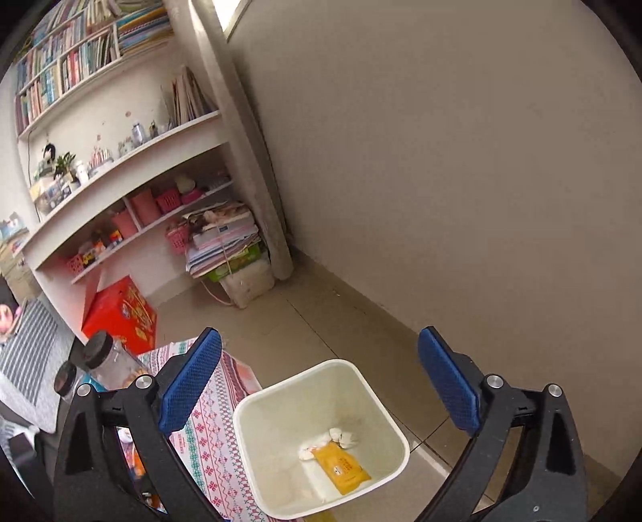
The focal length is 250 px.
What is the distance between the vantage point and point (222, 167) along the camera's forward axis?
1028 millimetres

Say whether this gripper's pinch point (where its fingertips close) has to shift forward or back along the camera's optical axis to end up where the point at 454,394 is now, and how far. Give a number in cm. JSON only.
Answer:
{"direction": "back", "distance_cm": 5.9}

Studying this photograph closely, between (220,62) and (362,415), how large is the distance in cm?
107.1

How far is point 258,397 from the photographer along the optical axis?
1.194 feet

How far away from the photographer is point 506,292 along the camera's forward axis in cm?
31.1

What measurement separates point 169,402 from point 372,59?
1.571 ft

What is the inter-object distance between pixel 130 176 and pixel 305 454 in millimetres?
964

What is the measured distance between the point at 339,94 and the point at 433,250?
1.189 feet

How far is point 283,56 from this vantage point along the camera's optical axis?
47.7cm

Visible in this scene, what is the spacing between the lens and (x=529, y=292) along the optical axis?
0.27 metres

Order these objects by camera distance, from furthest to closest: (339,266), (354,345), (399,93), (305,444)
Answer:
(339,266) → (354,345) → (305,444) → (399,93)

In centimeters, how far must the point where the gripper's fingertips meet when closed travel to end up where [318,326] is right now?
72.1

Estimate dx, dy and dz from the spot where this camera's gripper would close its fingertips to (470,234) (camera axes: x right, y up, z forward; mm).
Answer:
(233, 80, 208)

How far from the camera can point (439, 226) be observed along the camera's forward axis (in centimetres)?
38.9

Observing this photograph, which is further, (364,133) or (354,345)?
(354,345)

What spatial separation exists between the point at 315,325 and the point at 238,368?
0.34m

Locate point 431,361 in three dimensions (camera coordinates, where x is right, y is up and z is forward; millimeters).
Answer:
(47, -43, 93)

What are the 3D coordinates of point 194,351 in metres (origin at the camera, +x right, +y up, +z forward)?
(-0.052, -0.036, 0.086)

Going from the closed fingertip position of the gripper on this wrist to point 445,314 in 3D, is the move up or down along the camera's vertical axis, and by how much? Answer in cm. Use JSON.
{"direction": "down", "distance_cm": 7.4}

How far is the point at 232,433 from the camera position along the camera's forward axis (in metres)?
0.31

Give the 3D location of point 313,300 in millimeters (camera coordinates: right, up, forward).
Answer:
(-33, -146, 937)

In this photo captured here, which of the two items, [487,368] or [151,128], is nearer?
[487,368]

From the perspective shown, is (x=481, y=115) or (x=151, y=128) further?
(x=151, y=128)

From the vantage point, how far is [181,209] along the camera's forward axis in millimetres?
960

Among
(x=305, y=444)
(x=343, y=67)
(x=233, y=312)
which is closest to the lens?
(x=343, y=67)

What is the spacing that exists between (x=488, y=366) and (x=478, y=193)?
1.160 ft

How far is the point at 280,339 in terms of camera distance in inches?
32.26
